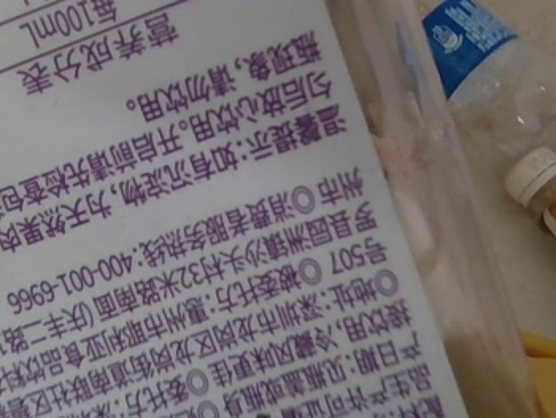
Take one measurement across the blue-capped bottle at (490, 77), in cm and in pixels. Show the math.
True span ≈ 9.2 cm
Edges: (425, 18), (552, 133)
Span in the image = √((552 − 425)² + (133 − 18)²) = 171 px
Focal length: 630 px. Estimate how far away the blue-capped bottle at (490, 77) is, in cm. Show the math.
Depth = focal length × true span ÷ span in the image = 630 × 9.2 ÷ 171 = 33.9 cm
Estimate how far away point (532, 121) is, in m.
0.334
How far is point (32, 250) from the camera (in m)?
0.053
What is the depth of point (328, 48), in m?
0.053
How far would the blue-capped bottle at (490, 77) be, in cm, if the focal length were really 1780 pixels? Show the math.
Depth = focal length × true span ÷ span in the image = 1780 × 9.2 ÷ 171 = 95.8 cm
